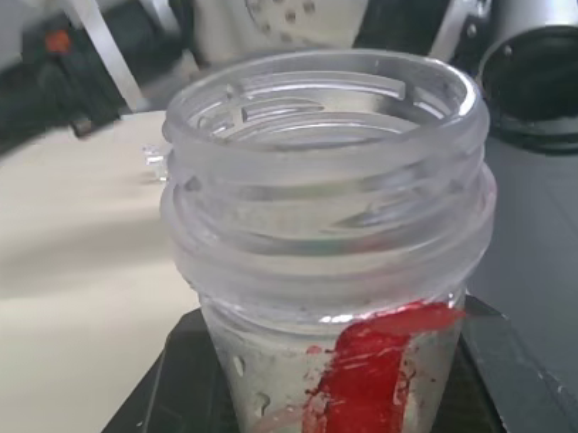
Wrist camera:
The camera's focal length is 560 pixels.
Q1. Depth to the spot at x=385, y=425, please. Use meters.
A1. ~0.06 meters.

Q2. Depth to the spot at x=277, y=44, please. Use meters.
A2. ~0.29 meters.

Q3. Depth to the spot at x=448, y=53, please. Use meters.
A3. ~0.30 meters.

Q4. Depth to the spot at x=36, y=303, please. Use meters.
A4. ~0.35 meters.

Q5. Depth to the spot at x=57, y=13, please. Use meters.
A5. ~0.29 meters.

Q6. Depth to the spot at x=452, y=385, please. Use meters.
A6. ~0.07 meters.

